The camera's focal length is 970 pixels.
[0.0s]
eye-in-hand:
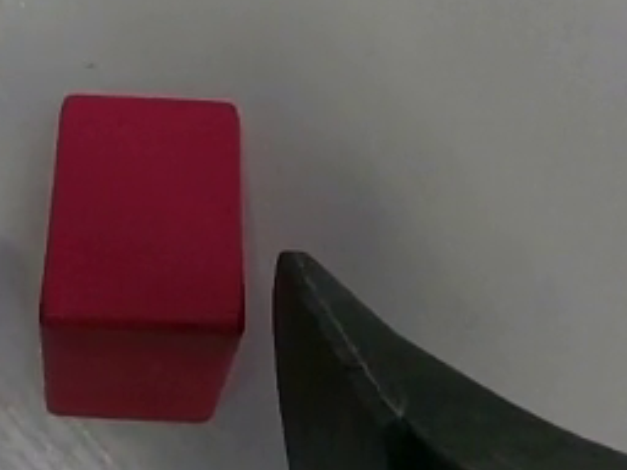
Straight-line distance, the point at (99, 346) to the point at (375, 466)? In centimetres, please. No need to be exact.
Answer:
7 cm
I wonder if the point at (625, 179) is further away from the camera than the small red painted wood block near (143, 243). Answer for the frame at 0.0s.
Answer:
Yes
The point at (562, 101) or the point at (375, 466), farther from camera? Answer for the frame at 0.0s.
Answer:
The point at (562, 101)
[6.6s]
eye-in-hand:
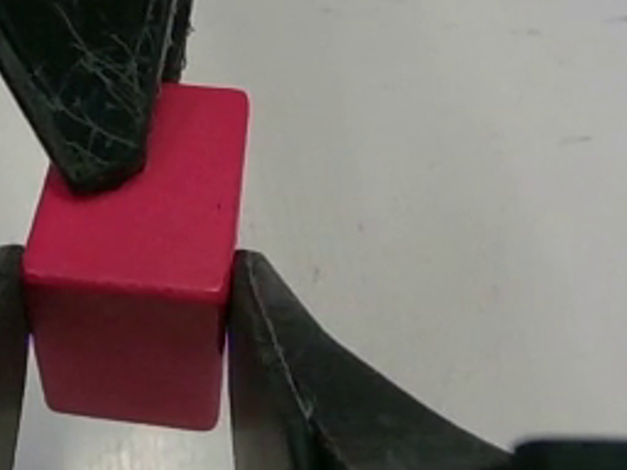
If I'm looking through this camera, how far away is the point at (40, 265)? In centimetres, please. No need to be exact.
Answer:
13 cm
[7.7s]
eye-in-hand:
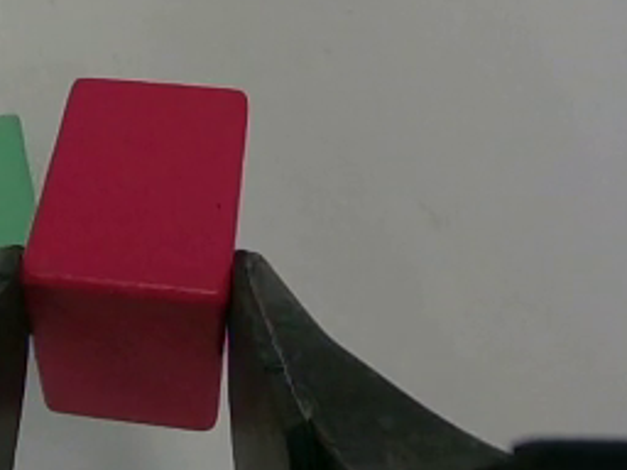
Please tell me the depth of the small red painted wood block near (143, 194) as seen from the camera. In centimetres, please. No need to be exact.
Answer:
14 cm
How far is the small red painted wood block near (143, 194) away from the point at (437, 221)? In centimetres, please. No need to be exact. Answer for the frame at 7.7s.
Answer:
27 cm
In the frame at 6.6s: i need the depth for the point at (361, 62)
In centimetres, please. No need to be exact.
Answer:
47 cm
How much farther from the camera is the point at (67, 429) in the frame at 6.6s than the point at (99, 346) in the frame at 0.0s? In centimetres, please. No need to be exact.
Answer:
22 cm
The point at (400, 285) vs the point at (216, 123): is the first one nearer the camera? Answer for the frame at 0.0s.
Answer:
No
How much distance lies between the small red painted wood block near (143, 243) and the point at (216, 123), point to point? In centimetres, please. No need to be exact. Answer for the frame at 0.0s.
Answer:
2 cm
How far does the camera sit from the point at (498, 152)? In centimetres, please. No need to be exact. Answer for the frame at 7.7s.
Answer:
41 cm
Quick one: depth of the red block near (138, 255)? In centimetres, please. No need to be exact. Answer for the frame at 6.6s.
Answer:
14 cm
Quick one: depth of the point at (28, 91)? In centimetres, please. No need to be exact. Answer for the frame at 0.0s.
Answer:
15 cm
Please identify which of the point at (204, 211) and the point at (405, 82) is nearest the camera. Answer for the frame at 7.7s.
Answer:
The point at (204, 211)
